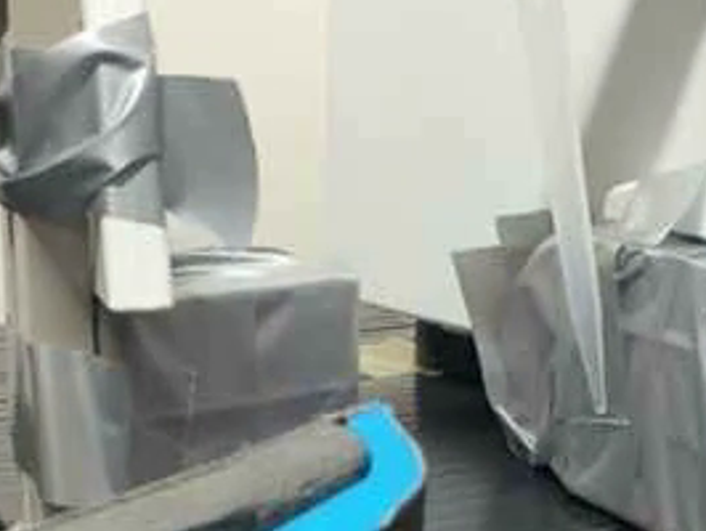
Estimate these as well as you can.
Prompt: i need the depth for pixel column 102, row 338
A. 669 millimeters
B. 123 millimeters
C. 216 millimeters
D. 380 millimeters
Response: D

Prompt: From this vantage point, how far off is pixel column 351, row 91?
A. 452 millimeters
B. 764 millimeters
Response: B

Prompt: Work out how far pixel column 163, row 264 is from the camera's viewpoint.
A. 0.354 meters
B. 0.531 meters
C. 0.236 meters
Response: A

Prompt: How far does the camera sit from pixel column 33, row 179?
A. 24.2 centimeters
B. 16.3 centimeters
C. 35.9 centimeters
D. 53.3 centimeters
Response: C

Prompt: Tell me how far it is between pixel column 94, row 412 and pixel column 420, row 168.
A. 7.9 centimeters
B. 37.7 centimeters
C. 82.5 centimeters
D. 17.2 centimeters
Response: B

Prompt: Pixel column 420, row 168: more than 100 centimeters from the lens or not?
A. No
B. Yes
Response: A

